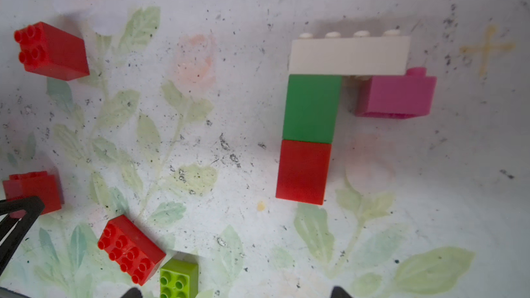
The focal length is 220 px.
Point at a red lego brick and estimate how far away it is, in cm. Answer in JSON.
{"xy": [51, 55], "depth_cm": 19.1}
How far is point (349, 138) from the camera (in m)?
0.163
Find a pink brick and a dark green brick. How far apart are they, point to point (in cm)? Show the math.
Pink brick: pixel (393, 97), depth ≈ 12.6 cm
Dark green brick: pixel (313, 94), depth ≈ 13.7 cm
Offset in the image plane ≈ 4.3 cm
Depth offset = 13.7 - 12.6 = 1.1 cm
Total distance = sqrt(offset in the image plane^2 + depth offset^2) = sqrt(4.3^2 + 1.1^2) = 4.4 cm
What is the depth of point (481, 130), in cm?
14.1
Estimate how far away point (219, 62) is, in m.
0.182
